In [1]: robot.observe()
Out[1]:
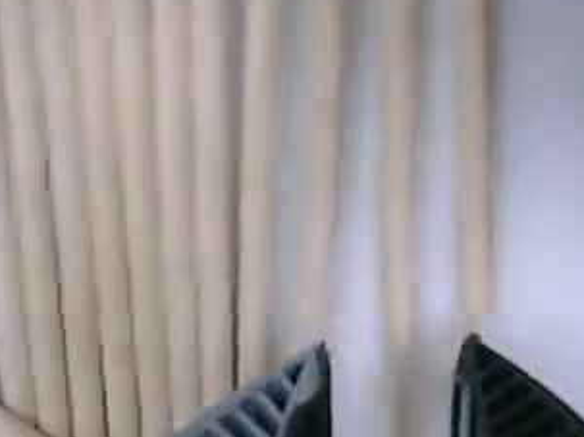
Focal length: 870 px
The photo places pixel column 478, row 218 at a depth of 15.0 centimeters.
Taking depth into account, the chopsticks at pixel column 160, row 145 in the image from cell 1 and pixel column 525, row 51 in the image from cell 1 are 6.4 centimeters apart.
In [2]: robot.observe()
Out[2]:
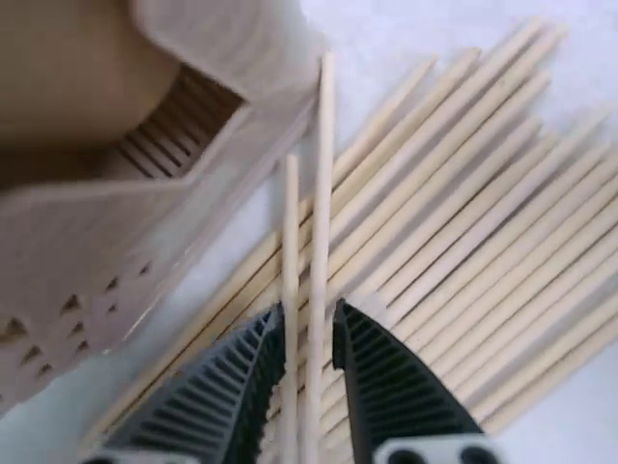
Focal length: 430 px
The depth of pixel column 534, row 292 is 14.8 centimeters.
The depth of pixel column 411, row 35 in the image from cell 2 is 14.1 centimeters.
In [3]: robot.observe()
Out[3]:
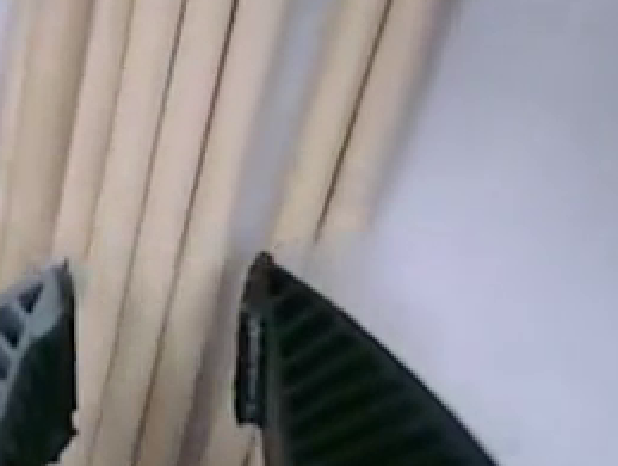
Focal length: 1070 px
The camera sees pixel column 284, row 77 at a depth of 13.1 centimeters.
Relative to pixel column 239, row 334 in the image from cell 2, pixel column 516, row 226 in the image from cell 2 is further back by 3.0 centimeters.
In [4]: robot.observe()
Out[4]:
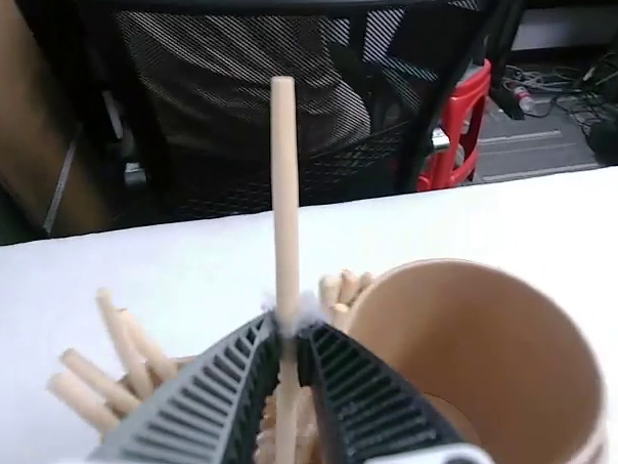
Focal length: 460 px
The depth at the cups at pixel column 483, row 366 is 18.5 centimeters.
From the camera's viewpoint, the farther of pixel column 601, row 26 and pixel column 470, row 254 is pixel column 601, row 26.
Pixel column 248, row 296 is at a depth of 37.9 centimeters.
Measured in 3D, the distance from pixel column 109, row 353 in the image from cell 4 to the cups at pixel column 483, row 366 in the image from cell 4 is 26.9 centimeters.
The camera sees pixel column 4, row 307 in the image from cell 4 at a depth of 36.9 centimeters.
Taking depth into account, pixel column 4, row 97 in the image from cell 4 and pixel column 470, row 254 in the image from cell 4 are 107.4 centimeters apart.
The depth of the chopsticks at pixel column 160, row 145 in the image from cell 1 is 15.3 centimeters.
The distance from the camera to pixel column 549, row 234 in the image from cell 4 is 42.9 centimeters.
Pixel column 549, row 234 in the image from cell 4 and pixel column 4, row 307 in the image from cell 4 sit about 47.4 centimeters from each other.
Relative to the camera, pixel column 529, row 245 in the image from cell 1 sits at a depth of 15.0 centimeters.
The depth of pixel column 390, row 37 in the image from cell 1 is 14.1 centimeters.
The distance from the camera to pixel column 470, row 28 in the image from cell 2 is 13.9 centimeters.
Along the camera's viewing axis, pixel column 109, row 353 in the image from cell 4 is 34.0 centimeters out.
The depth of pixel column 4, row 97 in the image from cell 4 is 102.8 centimeters.
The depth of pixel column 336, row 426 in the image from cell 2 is 16.0 centimeters.
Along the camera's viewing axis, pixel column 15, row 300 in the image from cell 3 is 11.6 centimeters out.
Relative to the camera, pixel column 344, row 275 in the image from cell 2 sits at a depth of 15.1 centimeters.
